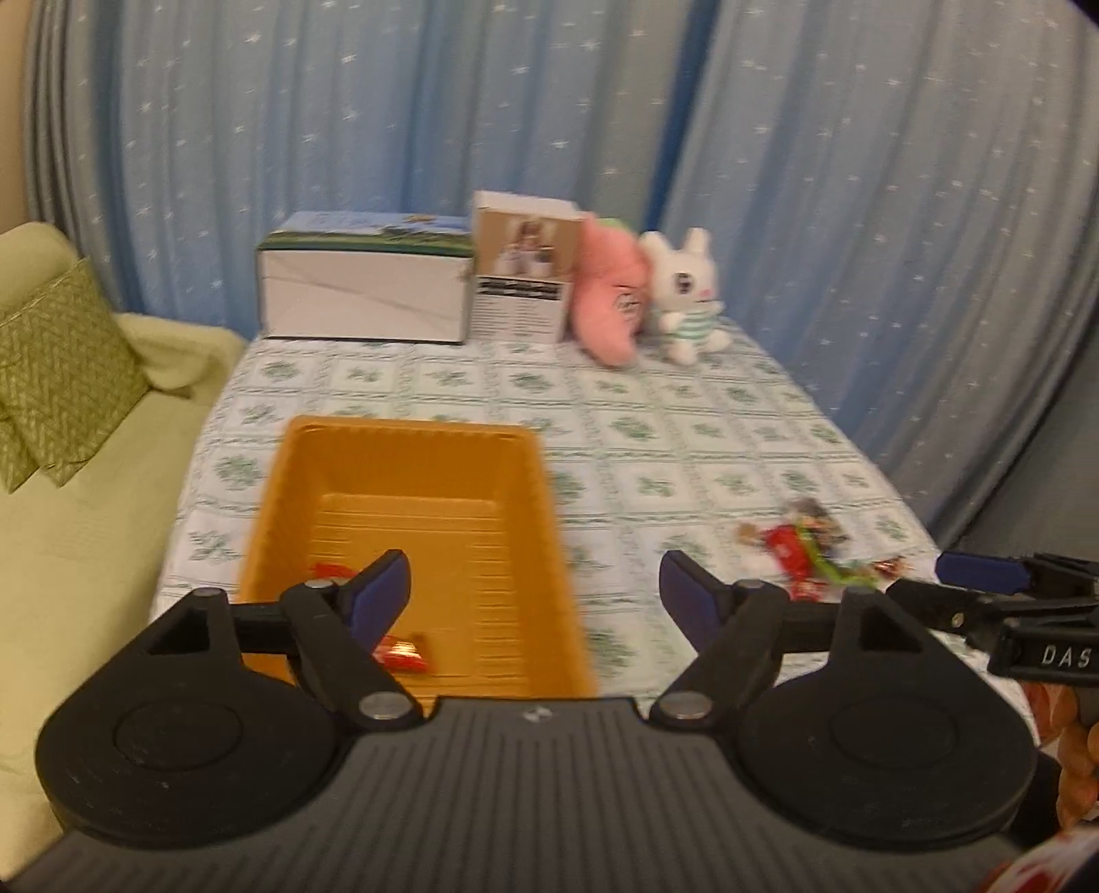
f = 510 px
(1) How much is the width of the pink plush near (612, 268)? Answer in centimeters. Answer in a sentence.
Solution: The physical width of the pink plush near (612, 268) comes out to 10.6 cm.
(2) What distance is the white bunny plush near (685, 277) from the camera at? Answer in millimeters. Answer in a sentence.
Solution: Measured from the camera, the white bunny plush near (685, 277) is 668 mm away.
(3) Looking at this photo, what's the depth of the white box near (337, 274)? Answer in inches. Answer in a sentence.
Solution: From the viewpoint of this photo, the white box near (337, 274) is 22.7 in away.
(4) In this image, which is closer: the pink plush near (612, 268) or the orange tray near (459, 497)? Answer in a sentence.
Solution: Of the pink plush near (612, 268) and the orange tray near (459, 497), nearest the camera position is the orange tray.
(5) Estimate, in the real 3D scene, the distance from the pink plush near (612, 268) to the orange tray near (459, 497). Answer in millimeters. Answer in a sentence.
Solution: The actual distance between the pink plush near (612, 268) and the orange tray near (459, 497) is close to 408 mm.
